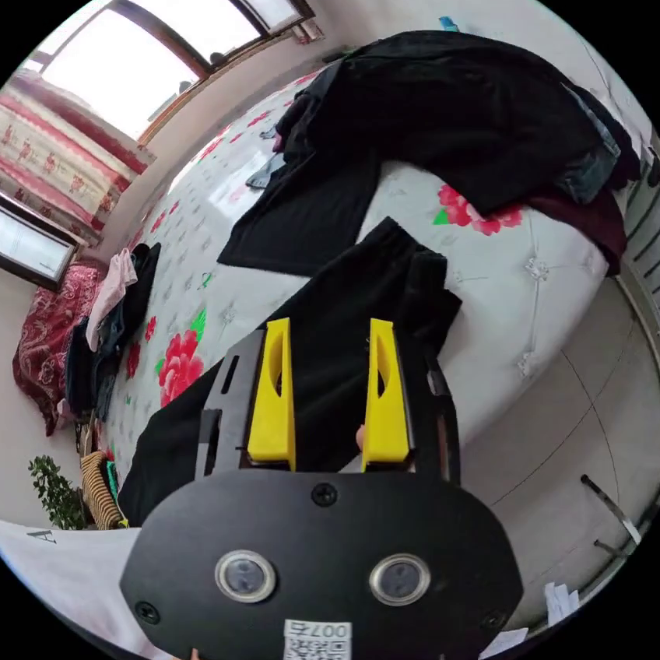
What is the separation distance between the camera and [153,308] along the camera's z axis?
60.8cm

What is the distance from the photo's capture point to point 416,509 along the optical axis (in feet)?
0.136

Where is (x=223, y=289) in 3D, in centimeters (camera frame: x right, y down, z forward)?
(-23.5, -9.0, 44.5)

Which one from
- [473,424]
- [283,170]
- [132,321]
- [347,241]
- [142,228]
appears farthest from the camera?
[142,228]

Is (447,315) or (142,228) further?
(142,228)

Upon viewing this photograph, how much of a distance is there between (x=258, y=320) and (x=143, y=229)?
1510 mm

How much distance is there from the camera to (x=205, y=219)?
61.2 cm

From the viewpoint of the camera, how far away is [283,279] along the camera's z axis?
37.7 cm

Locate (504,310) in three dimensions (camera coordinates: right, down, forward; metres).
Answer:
(0.224, -0.024, 0.229)

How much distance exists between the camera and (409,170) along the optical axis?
1.118 ft

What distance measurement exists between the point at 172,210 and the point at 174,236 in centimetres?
34.8

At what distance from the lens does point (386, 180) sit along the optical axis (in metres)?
0.354

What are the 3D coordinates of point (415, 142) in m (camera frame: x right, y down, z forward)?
(0.166, -0.351, 0.305)

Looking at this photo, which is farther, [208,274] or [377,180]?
[208,274]

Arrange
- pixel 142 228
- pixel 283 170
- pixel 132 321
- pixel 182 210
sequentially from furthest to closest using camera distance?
pixel 142 228 → pixel 182 210 → pixel 132 321 → pixel 283 170

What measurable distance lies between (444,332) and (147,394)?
0.749 metres

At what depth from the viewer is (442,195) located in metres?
0.304

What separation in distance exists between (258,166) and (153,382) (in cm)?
74.2

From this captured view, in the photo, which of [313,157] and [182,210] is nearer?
[313,157]

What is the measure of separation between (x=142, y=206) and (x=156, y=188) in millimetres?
198

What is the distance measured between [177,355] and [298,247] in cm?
39.4

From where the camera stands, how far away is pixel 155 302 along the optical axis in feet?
2.023

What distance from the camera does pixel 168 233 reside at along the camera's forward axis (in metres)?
0.763
